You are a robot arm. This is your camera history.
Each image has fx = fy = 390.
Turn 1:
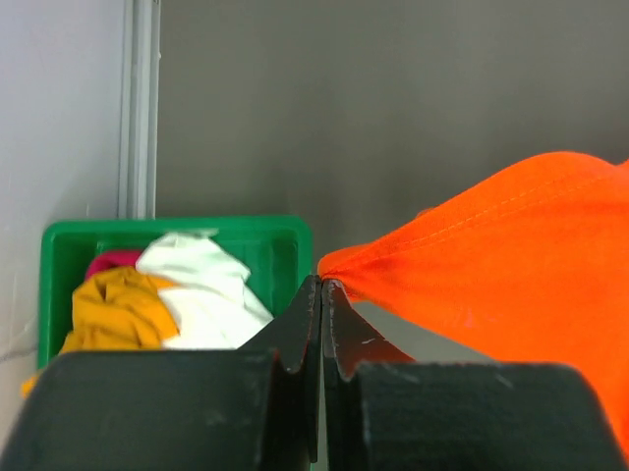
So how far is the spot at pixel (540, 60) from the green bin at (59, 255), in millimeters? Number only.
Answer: 513
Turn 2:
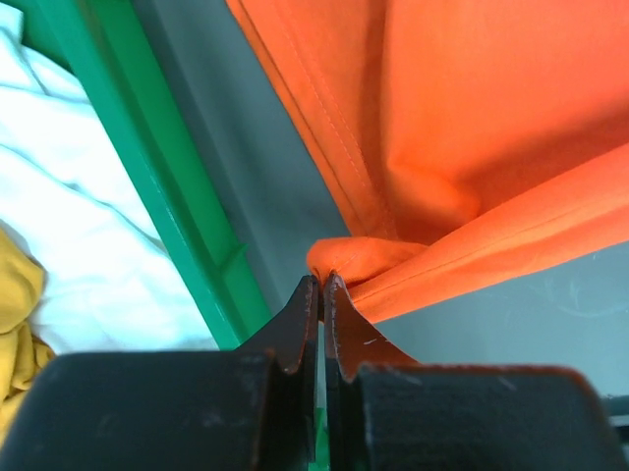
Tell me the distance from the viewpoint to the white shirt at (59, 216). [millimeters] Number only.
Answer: 186
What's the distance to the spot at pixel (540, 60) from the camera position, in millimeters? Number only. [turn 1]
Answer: 395
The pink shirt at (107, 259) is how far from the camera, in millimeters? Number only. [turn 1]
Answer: 361
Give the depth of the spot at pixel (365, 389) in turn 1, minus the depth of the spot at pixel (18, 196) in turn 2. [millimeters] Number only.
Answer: -149
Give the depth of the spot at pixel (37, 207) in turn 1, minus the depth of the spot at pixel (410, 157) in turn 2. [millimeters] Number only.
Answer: 177
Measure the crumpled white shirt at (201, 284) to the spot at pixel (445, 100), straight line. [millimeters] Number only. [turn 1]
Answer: 312
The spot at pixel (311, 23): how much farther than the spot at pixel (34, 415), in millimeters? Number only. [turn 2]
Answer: 129
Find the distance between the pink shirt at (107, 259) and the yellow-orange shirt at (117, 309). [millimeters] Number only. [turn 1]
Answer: 56
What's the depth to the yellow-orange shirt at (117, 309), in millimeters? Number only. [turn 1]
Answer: 332
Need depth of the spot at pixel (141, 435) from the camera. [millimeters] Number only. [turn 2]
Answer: 30
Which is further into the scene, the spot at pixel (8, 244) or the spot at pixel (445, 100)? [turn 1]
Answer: spot at pixel (445, 100)
